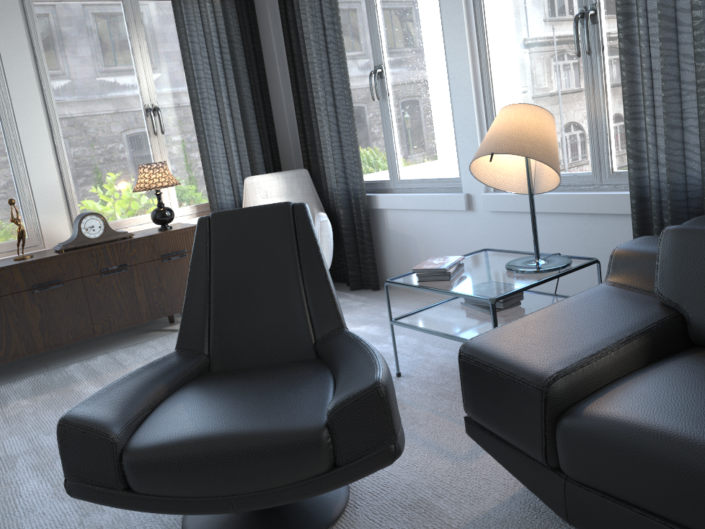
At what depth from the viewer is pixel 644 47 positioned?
2270mm

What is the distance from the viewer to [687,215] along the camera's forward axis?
231cm

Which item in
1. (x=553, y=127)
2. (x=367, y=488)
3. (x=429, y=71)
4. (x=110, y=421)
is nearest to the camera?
(x=110, y=421)

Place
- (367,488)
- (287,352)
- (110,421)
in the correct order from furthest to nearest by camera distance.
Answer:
1. (287,352)
2. (367,488)
3. (110,421)

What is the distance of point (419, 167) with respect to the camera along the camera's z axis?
145 inches

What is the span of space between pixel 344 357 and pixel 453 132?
1.97m

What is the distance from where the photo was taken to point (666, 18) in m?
2.17

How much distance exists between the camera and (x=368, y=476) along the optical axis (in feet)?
6.31

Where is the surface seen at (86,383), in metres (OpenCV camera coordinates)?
(-1.31, 0.58, 3.16)

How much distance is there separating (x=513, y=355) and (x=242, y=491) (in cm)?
72

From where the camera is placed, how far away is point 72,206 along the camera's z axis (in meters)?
3.80

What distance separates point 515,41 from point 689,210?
1.13m

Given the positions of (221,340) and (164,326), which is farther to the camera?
(164,326)

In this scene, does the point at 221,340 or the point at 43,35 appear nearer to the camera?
the point at 221,340

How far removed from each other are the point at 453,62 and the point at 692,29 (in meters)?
1.23

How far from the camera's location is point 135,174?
403 cm

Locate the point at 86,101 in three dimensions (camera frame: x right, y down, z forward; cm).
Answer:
(-161, -99, 382)

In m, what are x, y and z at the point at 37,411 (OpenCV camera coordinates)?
(-1.39, 0.65, 2.85)

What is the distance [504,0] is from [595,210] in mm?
1071

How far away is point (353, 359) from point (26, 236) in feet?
9.13

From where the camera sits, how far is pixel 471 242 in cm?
340

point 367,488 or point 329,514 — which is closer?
point 329,514

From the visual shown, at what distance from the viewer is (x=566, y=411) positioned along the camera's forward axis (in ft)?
4.77
